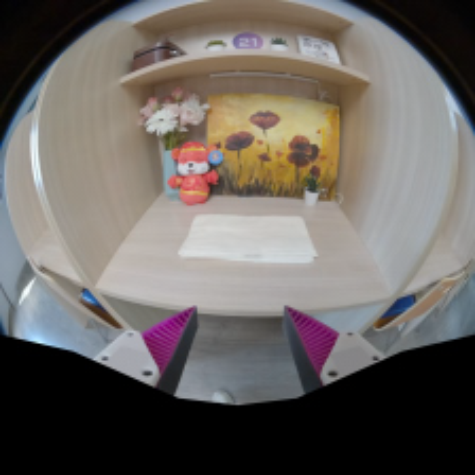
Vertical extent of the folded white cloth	1.6cm
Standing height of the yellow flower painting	37.0cm
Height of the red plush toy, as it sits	20.1cm
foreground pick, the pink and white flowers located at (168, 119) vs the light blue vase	the pink and white flowers
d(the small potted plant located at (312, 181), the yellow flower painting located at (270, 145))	19.8cm
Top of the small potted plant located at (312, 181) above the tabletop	11.9cm
